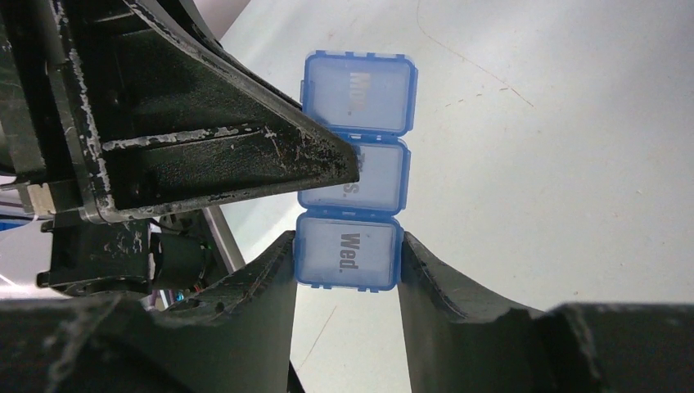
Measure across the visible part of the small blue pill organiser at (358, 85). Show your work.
True span ≈ 8.2 cm
Edge pixels: (348, 287), (361, 54)
Span in the image = √((361 − 348)² + (287 − 54)²) = 233 px
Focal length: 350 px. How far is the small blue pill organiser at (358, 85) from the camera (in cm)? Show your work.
Depth = focal length × true span / span in the image = 350 × 8.2 / 233 = 12.3 cm
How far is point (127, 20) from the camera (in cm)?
10.6
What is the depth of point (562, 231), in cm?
24.5
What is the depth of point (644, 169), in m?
0.228
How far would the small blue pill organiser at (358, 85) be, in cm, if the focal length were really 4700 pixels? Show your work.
Depth = focal length × true span / span in the image = 4700 × 8.2 / 233 = 165.4 cm
